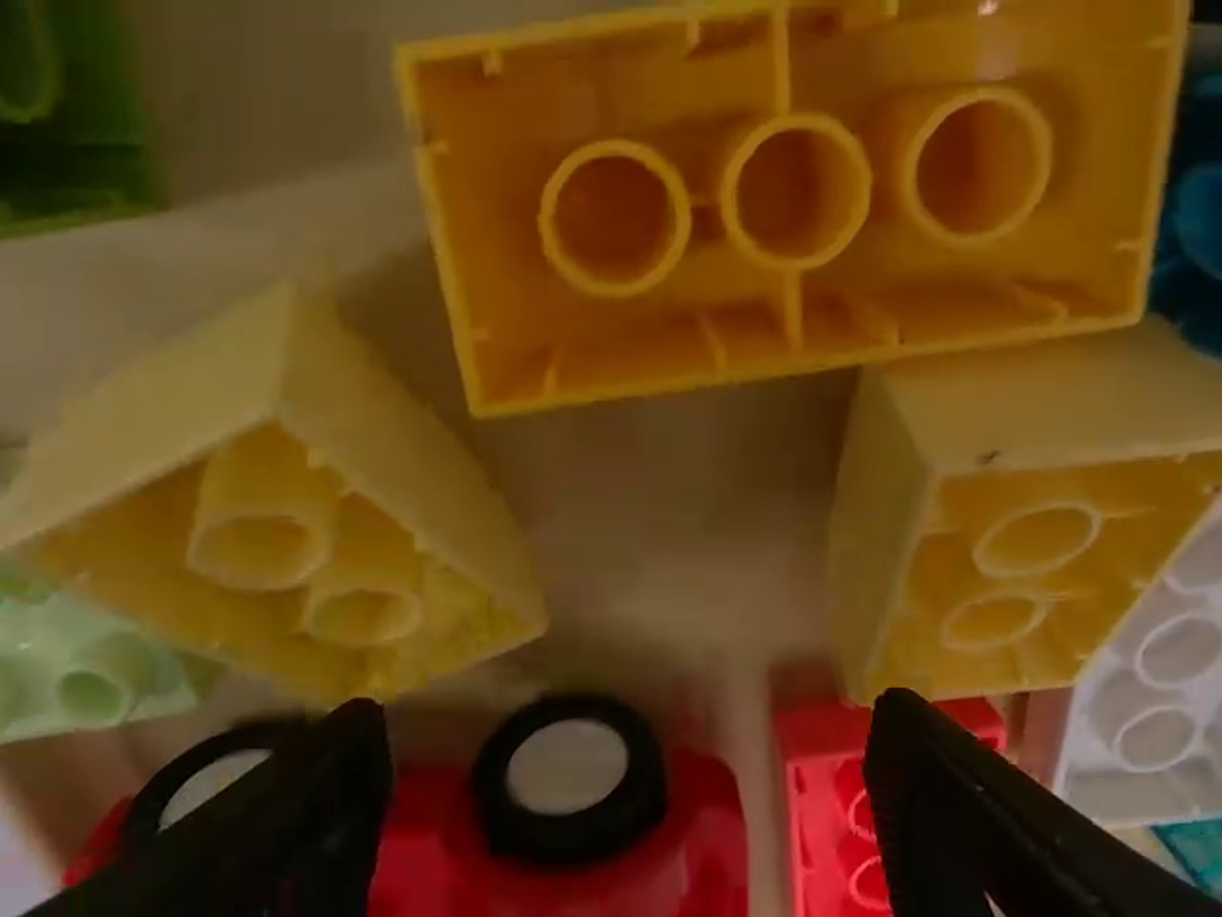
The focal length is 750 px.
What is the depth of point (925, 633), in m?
0.099
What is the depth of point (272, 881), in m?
0.066
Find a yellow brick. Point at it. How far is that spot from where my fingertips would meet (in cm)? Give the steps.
Where the fingertips would meet: at (631, 736), depth ≈ 9.5 cm
Yellow brick: at (787, 325), depth ≈ 8.0 cm
Forward = object depth - fingertip depth = 8.0 - 9.5 = -1.5 cm
Right of the fingertips ≈ 1.7 cm
Down from the fingertips ≈ -4.9 cm
Distance = sqrt(forward^2 + right^2 + down^2) = sqrt((-1.5)^2 + 1.7^2 + (-4.9)^2) = 5.4 cm
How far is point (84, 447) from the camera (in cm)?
8.3
